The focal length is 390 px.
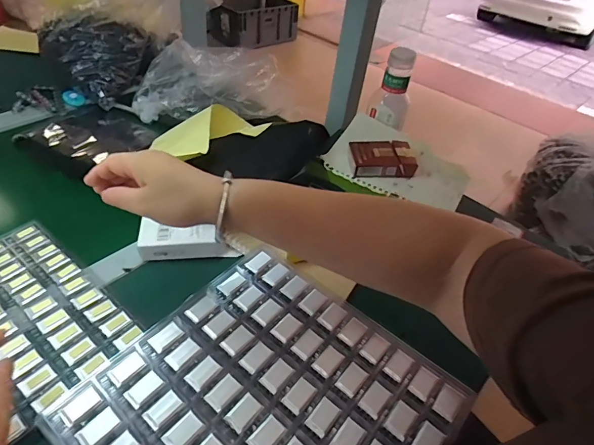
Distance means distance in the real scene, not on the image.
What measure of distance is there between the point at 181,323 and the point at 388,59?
476 mm

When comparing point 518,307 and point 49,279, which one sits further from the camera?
point 49,279

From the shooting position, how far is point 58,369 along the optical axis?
39.9 centimetres

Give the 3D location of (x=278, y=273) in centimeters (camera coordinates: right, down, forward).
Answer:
(-2.1, 5.7, 44.2)

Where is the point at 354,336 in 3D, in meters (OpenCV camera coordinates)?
(0.058, 0.115, 0.395)

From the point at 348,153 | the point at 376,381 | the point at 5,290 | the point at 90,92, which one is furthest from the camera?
the point at 90,92

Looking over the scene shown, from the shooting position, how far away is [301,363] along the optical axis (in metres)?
0.371

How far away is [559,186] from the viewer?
142.6 centimetres

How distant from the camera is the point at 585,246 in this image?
1322 millimetres

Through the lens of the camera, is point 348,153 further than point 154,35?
No

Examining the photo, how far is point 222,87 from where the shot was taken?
70.2cm

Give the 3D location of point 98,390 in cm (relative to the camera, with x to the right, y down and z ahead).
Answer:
(-17.0, 14.4, 33.7)

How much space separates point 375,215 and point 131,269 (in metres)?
0.331

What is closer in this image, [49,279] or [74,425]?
[74,425]

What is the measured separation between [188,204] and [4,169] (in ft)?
1.631

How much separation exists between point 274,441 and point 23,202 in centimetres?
54.1

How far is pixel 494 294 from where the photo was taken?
0.899ft

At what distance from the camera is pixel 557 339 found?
9.58 inches

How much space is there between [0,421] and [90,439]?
0.068m

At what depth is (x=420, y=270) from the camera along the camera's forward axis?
34.7cm

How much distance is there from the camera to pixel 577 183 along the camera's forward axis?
1399 mm

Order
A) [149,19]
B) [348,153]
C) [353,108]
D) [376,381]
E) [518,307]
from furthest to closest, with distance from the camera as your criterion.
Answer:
[149,19] → [353,108] → [348,153] → [376,381] → [518,307]

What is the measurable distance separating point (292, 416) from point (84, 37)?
0.745 metres
